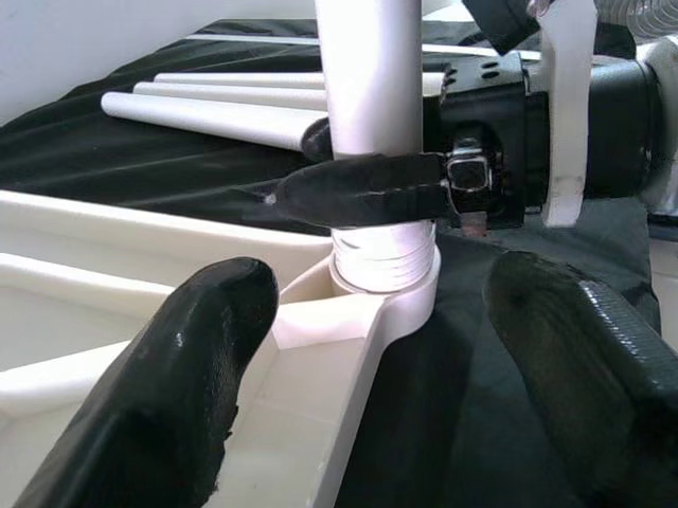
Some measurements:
Is it the point at (357,125) or the point at (516,17) that's closer to the camera?
the point at (516,17)
Is it the point at (367,276) or the point at (324,166) that's closer to the camera?
the point at (324,166)
Is it the point at (311,155) or the point at (243,372) that's closer to the camera?
the point at (243,372)
Depth of the point at (184,322) from the viewer, in inches? A rough figure will do.
about 3 inches
How far off is the point at (357,125) from the point at (367,276), in inches? A rough figure will do.
about 3 inches
